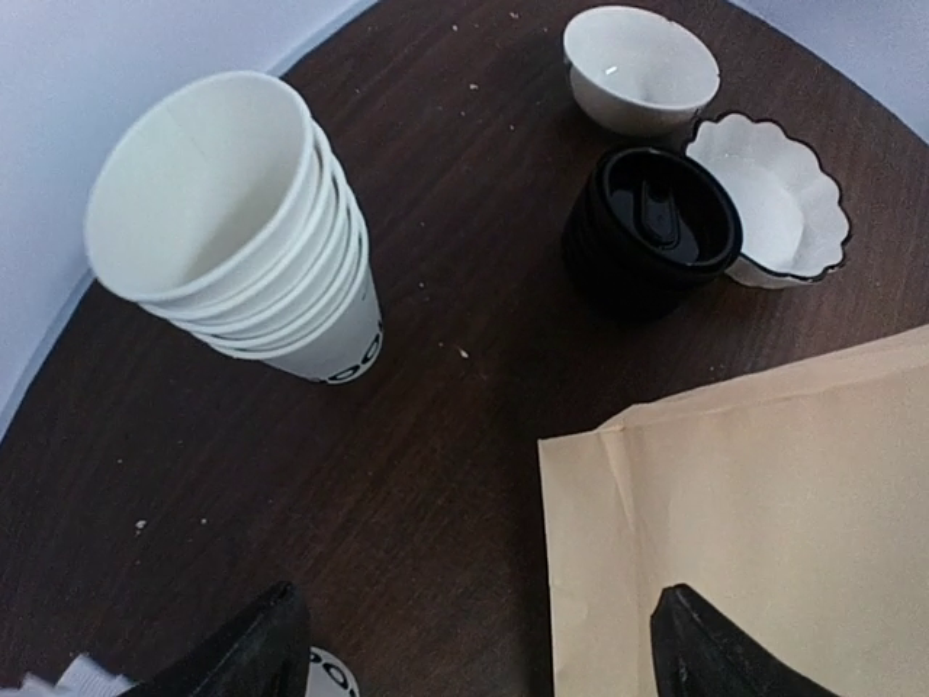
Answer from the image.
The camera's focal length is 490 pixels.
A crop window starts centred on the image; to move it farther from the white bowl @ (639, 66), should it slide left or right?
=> left
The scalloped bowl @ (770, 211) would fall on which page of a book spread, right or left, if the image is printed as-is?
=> right
